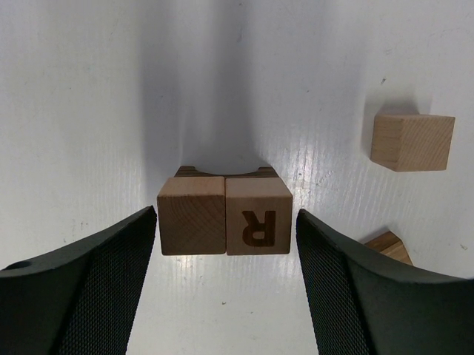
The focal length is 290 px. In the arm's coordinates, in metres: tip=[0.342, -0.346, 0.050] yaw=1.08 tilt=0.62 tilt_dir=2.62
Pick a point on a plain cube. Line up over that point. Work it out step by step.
Plain cube: pixel (191, 203)
Going straight down, the gripper lands at: (224, 213)
Offset right in the picture ≈ -0.014 m
Offset up in the picture ≈ 0.012 m
Picture right, in the arm's axes = (cos(yaw), sin(yaw)) = (cos(1.08), sin(1.08)) = (0.471, 0.882)
Picture up, in the arm's axes = (-sin(yaw), cos(yaw)) = (-0.882, 0.471)
Move = offset right × picture right + offset up × picture up = -0.014 × (0.471, 0.882) + 0.012 × (-0.882, 0.471) = (-0.017, -0.007) m
New position = tip + move = (0.342, -0.346) + (-0.017, -0.007) = (0.325, -0.353) m
Distance to move = √((-0.017)² + (-0.007)²) = 0.018 m
Already lined up (within 0.02 m)? 0.018 < 0.02, so yes
